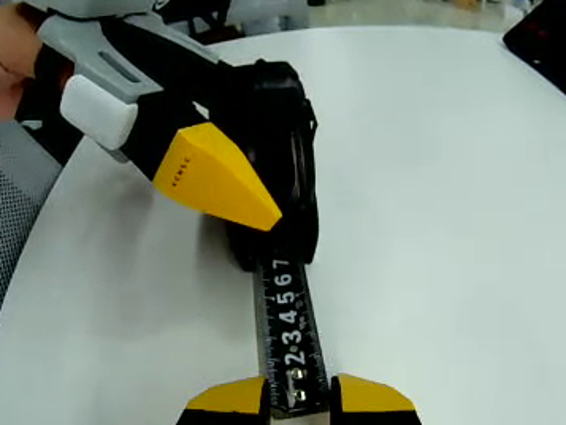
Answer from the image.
- Could a parallel gripper set to 1 centimeter close around the tape measure near (287, 329)?
- no
- What depth does the camera see the tape measure near (287, 329) at?
- 12.7 centimeters
